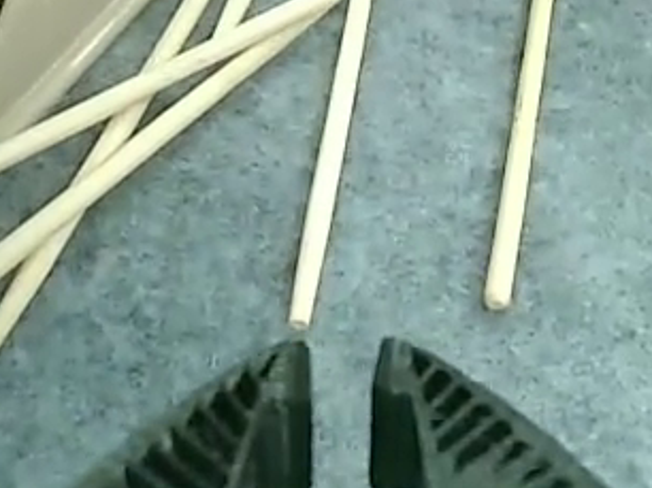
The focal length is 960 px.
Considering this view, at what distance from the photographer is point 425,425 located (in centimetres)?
10.9

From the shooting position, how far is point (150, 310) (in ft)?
0.672

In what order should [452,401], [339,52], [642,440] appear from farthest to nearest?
[339,52] → [642,440] → [452,401]

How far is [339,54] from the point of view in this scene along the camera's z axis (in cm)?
24.3

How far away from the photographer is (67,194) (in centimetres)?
21.0

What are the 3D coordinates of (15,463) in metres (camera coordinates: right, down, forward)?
(-0.058, 0.041, 0.187)

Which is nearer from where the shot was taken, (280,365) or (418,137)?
(280,365)

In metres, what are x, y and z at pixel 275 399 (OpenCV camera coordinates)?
(-0.006, 0.018, 0.116)

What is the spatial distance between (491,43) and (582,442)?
107 mm

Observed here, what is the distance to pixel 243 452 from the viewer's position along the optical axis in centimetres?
10.7

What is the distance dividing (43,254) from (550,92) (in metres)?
0.129

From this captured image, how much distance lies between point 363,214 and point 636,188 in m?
0.067

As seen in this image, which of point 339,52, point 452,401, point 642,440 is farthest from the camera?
point 339,52

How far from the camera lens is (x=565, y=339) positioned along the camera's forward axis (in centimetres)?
20.7

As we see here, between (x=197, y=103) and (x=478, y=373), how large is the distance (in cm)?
9.1

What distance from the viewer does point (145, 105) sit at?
0.230m

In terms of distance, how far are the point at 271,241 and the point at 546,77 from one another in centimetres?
8.7

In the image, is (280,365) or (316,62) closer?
(280,365)

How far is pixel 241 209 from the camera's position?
0.219 meters

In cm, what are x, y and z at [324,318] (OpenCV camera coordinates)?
(0.0, 1.6, 20.7)

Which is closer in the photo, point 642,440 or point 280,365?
point 280,365

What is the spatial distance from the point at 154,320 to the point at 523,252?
83mm

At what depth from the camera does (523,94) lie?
23.9 centimetres
